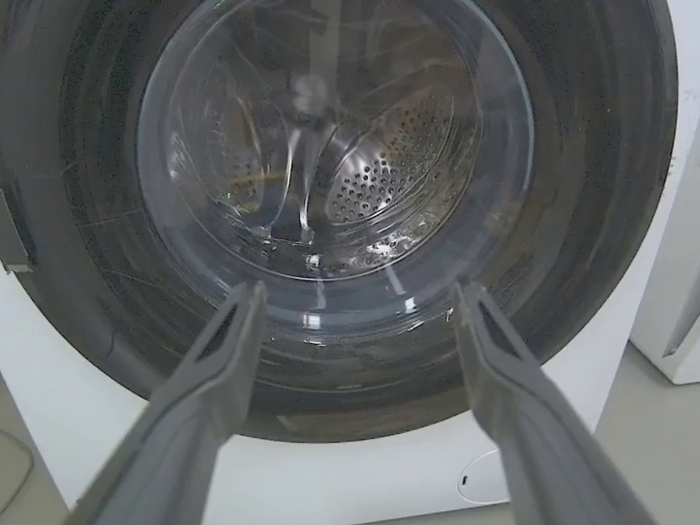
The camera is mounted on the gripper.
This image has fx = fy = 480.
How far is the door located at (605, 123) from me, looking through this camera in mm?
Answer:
343 mm
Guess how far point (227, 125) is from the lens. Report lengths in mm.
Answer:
378 mm
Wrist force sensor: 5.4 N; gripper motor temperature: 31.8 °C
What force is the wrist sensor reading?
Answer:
The wrist force sensor reads 5.4 N.
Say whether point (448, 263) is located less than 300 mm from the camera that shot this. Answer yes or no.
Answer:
no
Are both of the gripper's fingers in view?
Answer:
Yes, both are visible.
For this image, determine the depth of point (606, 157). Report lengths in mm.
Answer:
354 mm
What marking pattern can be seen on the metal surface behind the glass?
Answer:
Rows of small round holes
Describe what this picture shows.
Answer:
A two-fingered gripper is in front of a white appliance with a round, dark-rimmed glass door and a metal drum visible inside.
